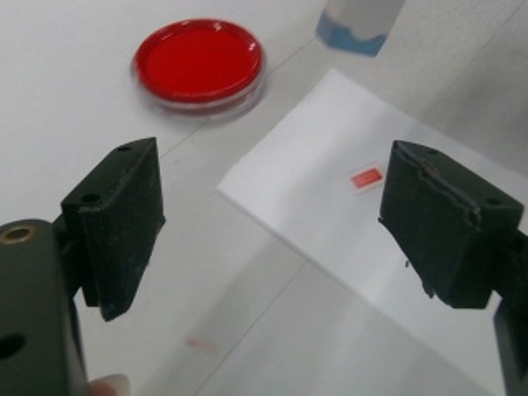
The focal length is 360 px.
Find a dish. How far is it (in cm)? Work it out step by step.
Pixel: (198, 63)
Opposite edges: (132, 66), (264, 66)
Apparent span = 264 - 132 = 132 px
True span ≈ 7.6 cm
Depth = focal length × true span / apparent span = 360 × 7.6 / 132 = 20.7 cm
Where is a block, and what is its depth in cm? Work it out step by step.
Pixel: (357, 25)
Opposite edges: (317, 28), (390, 28)
Apparent span = 390 - 317 = 73 px
True span ≈ 2.7 cm
Depth = focal length × true span / apparent span = 360 × 2.7 / 73 = 13.3 cm
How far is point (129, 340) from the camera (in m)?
0.139
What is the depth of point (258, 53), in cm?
21.2
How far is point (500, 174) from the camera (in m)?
0.181
